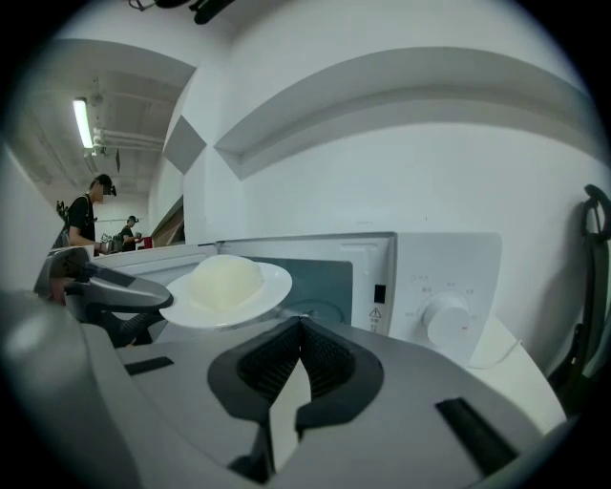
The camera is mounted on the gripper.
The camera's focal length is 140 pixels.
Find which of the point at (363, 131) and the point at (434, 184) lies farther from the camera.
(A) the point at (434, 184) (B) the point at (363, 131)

(B)

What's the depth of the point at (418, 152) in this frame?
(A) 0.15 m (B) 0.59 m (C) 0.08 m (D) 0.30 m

(D)

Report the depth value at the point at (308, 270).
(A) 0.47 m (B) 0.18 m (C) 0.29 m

(A)

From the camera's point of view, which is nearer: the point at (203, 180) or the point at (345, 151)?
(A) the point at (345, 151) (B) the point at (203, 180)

(A)

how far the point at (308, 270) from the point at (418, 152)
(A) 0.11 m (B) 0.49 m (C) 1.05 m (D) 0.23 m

(B)

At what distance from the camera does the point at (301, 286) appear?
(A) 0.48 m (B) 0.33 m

(A)

